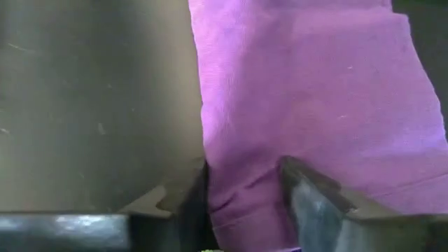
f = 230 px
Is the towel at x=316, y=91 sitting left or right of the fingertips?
I'm going with right.

